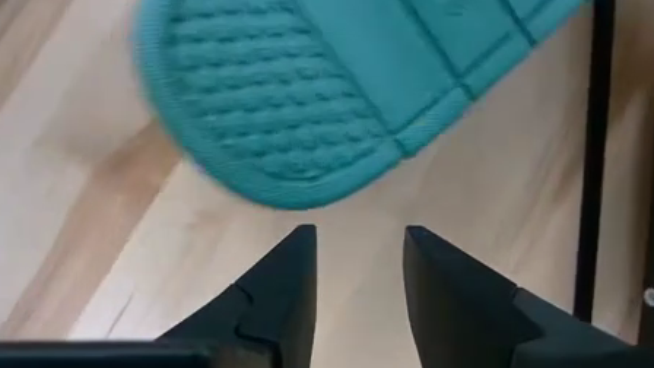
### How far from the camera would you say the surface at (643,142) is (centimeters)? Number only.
23.8

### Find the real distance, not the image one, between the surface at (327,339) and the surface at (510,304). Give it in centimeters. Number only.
14.0

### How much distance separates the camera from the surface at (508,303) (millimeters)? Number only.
70

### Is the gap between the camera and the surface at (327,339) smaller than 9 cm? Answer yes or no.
No.

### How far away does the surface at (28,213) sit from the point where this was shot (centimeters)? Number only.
16.0

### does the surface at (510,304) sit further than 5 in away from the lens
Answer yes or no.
No.

